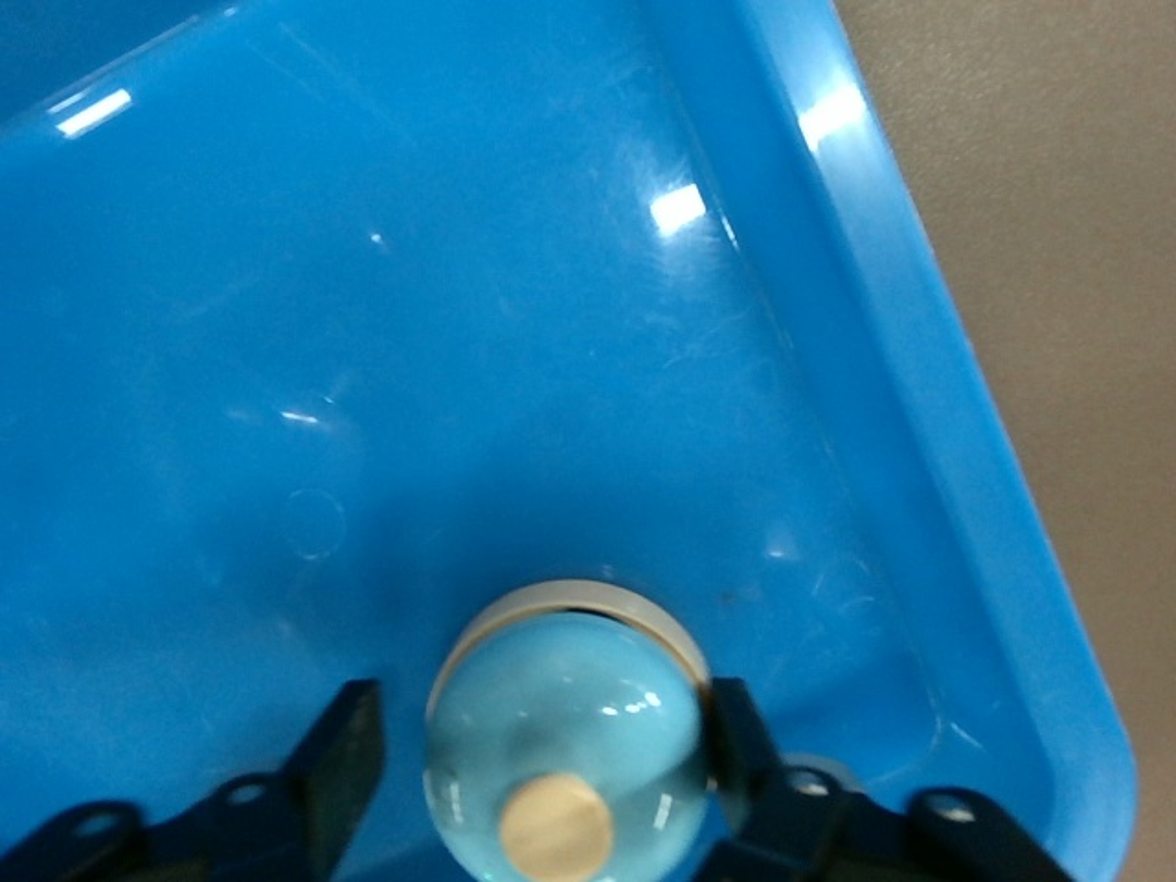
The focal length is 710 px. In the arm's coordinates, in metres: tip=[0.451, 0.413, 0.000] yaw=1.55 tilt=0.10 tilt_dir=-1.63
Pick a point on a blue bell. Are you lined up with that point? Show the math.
Blue bell: pixel (572, 728)
Where the gripper would land: (545, 702)
Gap right in the picture ≈ 0.011 m
Gap up in the picture ≈ 0.012 m (as if seen from straight overhead; perspective puts the point's pixel below the landing spot)
Picture right, in the arm's axes = (cos(yaw), sin(yaw)) = (cos(1.55), sin(1.55)) = (0.021, 1.000)
Picture up, in the arm's axes = (-sin(yaw), cos(yaw)) = (-1.000, 0.021)
Move = gap right × picture right + gap up × picture up = 0.011 × (0.021, 1.000) + 0.012 × (-1.000, 0.021) = (-0.012, 0.011) m
Goal = tip + move = (0.451, 0.413) + (-0.012, 0.011) = (0.439, 0.424) m
Length of the move = √((-0.012)² + 0.011²) = 0.016 m
Lined up (within 0.02 m)? 0.016 < 0.02, so yes
